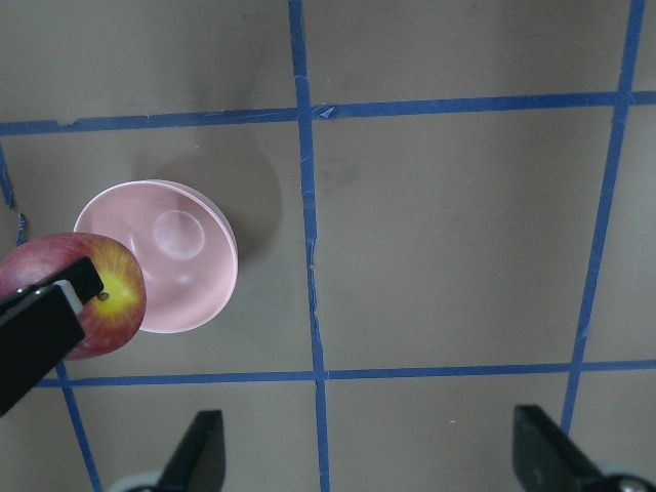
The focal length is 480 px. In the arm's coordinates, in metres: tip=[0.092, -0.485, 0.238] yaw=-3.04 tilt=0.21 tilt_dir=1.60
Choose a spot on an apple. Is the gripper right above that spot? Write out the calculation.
Apple: at (110, 318)
Going straight down, the gripper lands at: (350, 227)
Gap right in the image ≈ -0.140 m
Gap up in the image ≈ -0.014 m
Image right, in the arm's axes = (cos(yaw), sin(yaw)) = (cos(-3.04), sin(-3.04)) = (-0.995, -0.101)
Image up, in the arm's axes = (-sin(yaw), cos(yaw)) = (0.101, -0.995)
Move = gap right × image right + gap up × image up = -0.140 × (-0.995, -0.101) + (-0.014) × (0.101, -0.995) = (0.138, 0.028) m
Goal = tip + move = (0.092, -0.485) + (0.138, 0.028) = (0.230, -0.457) m
Distance to move = √(0.138² + 0.028²) = 0.141 m
Lined up (within 0.02 m)? 0.141 ≥ 0.02, so no
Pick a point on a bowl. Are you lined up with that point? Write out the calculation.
Bowl: at (178, 235)
Going straight down, the gripper lands at: (350, 227)
Gap right in the image ≈ -0.142 m
Gap up in the image ≈ -0.004 m
Image right, in the arm's axes = (cos(yaw), sin(yaw)) = (cos(-3.04), sin(-3.04)) = (-0.995, -0.101)
Image up, in the arm's axes = (-sin(yaw), cos(yaw)) = (0.101, -0.995)
Move = gap right × image right + gap up × image up = -0.142 × (-0.995, -0.101) + (-0.004) × (0.101, -0.995) = (0.141, 0.018) m
Goal = tip + move = (0.092, -0.485) + (0.141, 0.018) = (0.233, -0.467) m
Distance to move = √(0.141² + 0.018²) = 0.142 m
Lined up (within 0.02 m)? 0.142 ≥ 0.02, so no
